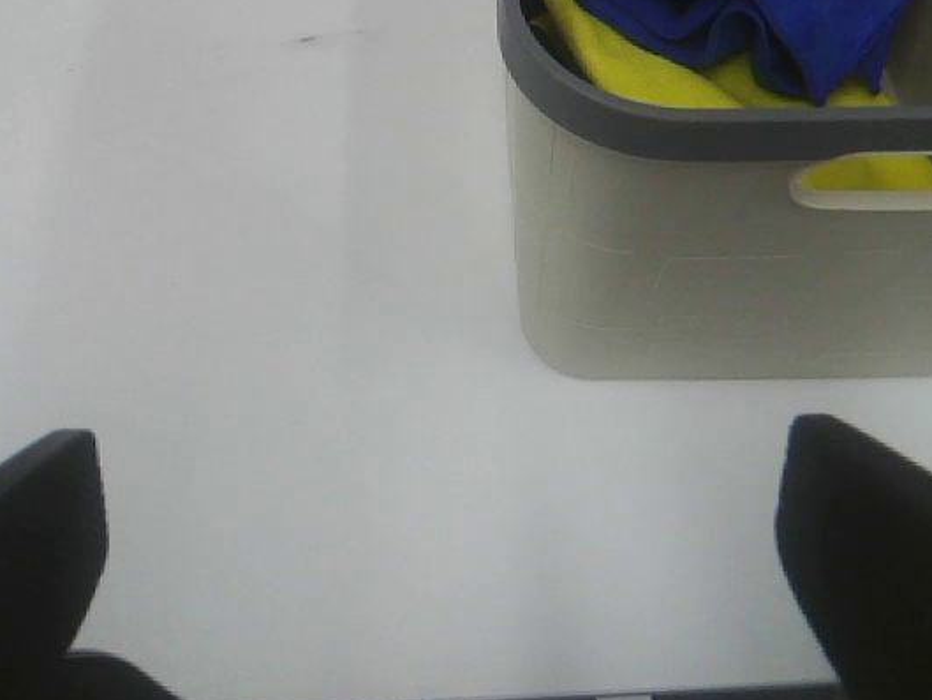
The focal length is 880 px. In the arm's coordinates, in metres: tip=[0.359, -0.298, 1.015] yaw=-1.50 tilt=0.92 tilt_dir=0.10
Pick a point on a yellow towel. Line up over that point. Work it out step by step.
Yellow towel: at (645, 69)
Spot straight below the gripper: (446, 695)
Offset right in the image ≈ 0.093 m
Offset up in the image ≈ 0.243 m
Image right, in the arm's axes = (cos(yaw), sin(yaw)) = (cos(-1.50), sin(-1.50)) = (0.071, -0.997)
Image up, in the arm's axes = (-sin(yaw), cos(yaw)) = (0.997, 0.071)
Move = offset right · image right + offset up · image up = 0.093 · (0.071, -0.997) + 0.243 · (0.997, 0.071) = (0.249, -0.075) m
Goal = tip + move = (0.359, -0.298) + (0.249, -0.075) = (0.608, -0.373) m
Length of the move = √(0.249² + (-0.075)²) = 0.260 m
Lined up before moving (within 0.02 m)? 0.260 ≥ 0.02, so no
